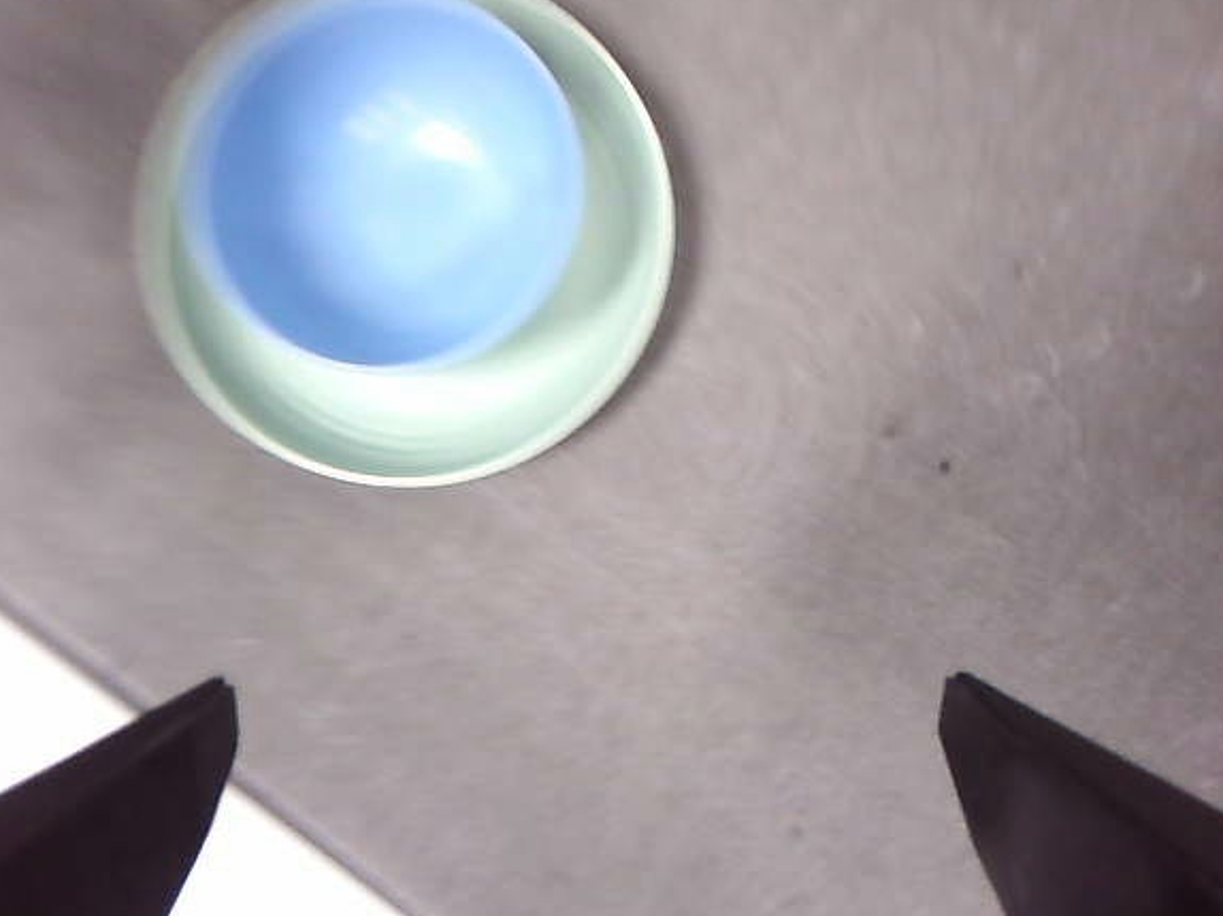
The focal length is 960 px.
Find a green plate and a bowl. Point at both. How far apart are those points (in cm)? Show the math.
Green plate: at (465, 420), depth ≈ 37.4 cm
Bowl: at (384, 180), depth ≈ 38.5 cm
Offset across the image ≈ 10.3 cm
Depth offset = 38.5 - 37.4 = 1.1 cm
Straight-line distance = √(offset across the image² + depth offset²) = √(10.3² + 1.1²) = 10.4 cm
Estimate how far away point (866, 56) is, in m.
0.390
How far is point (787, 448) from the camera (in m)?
0.373
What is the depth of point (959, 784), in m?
0.117
